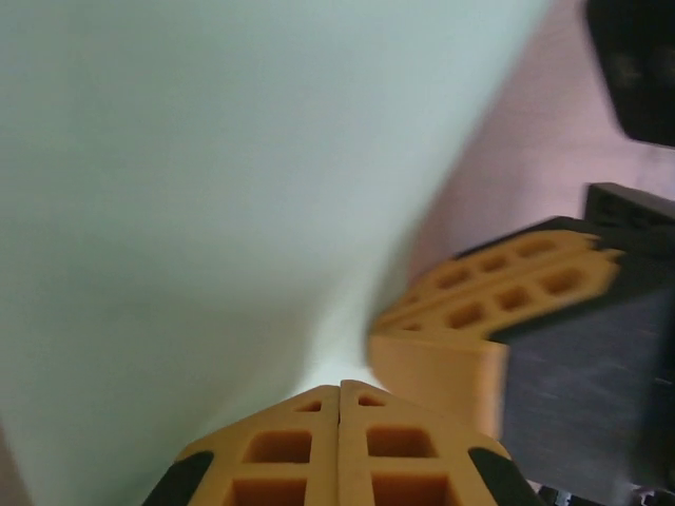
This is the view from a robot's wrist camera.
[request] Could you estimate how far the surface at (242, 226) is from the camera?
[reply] About 7.9 cm from the camera.
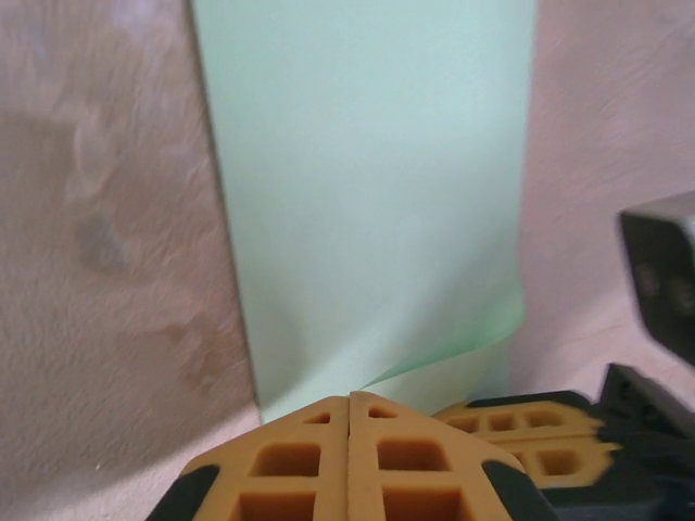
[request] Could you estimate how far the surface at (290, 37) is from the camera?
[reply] About 8.1 cm from the camera.
